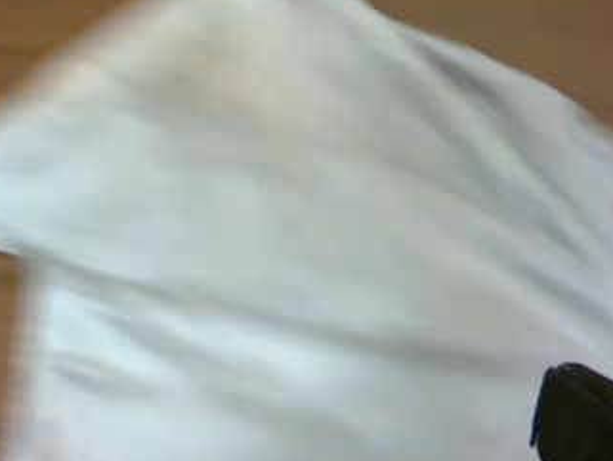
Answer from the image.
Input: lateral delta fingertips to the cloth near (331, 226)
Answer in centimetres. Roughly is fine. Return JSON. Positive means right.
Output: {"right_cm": 4}
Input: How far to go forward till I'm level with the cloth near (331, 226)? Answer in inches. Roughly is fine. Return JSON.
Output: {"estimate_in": 8}
